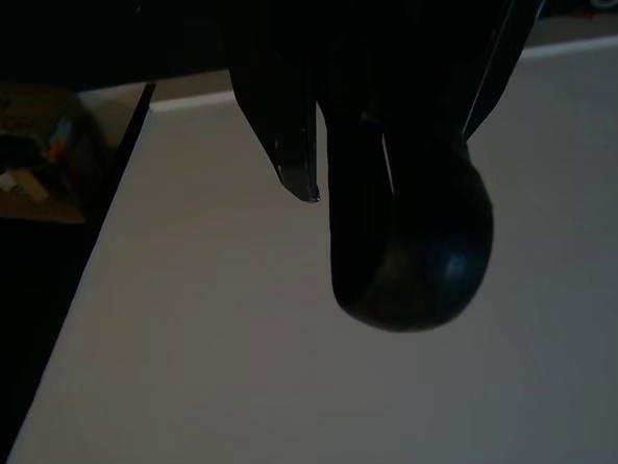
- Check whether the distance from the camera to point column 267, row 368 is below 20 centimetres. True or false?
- False.
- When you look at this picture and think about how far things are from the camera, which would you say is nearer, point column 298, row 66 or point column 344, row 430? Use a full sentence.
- Out of point column 298, row 66 and point column 344, row 430, closest to the camera is point column 298, row 66.
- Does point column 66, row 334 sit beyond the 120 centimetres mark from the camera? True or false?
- False.
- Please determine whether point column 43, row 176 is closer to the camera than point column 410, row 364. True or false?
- False.
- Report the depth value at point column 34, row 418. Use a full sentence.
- The camera is separated from point column 34, row 418 by 47.9 centimetres.
